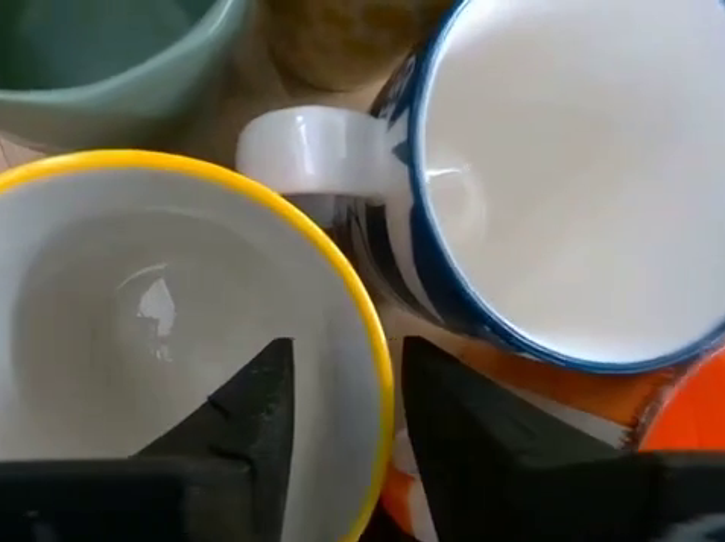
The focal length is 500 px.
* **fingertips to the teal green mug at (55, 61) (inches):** 5.9
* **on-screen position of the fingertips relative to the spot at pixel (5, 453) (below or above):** above
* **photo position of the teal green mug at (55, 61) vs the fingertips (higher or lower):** higher
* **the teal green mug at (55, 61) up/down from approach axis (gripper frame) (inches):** 2.6 up
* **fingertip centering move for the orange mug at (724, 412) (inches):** 2.9 right, 0.2 down
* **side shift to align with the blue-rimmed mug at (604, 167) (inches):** 1.8 right
